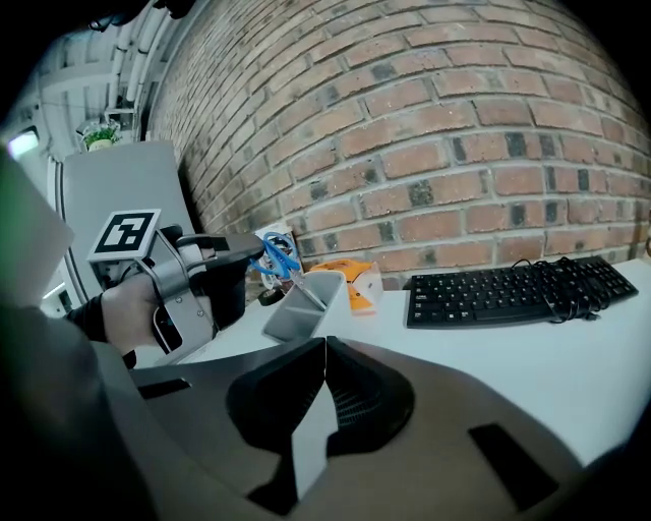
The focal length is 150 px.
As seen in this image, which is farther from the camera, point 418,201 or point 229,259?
point 418,201

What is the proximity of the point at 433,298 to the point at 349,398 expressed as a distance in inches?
7.56

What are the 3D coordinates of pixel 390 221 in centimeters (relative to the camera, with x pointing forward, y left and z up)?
(26.3, -11.3, 7.3)

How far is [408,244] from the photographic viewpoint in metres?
0.264

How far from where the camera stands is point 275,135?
28.3cm

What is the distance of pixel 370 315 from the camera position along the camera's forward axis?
9.46 inches

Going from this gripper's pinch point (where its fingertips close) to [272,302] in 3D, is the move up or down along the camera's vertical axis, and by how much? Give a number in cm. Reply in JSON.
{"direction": "down", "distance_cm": 5.4}

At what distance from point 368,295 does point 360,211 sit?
0.155 meters

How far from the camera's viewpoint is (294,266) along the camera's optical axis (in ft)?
0.716

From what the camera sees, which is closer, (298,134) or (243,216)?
(298,134)

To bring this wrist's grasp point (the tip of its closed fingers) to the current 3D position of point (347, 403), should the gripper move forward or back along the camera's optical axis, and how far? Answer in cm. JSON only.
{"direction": "back", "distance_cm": 3.2}

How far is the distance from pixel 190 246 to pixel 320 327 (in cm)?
16.0

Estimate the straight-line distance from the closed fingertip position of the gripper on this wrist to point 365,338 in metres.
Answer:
0.126

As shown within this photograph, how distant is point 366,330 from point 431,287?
0.126 m

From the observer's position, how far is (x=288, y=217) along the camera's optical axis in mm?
360

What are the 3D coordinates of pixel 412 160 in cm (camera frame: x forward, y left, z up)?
(20.4, -13.7, 16.3)

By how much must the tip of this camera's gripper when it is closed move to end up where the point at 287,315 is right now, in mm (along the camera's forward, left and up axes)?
(114, 53, -29)

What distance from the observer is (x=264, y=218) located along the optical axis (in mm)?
397

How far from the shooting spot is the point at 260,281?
1.742ft

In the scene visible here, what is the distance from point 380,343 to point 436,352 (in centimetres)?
7.1

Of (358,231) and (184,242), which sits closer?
(184,242)

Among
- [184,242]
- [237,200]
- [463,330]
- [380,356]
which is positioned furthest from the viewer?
[237,200]

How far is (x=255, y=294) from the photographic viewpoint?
0.591m

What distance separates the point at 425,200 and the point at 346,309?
8.57 inches

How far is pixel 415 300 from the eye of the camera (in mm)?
211

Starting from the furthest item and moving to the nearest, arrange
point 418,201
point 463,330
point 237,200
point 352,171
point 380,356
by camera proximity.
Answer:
point 237,200 > point 352,171 > point 418,201 > point 463,330 > point 380,356

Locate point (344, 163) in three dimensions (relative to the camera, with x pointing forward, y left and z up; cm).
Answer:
(25.4, -3.1, 18.1)
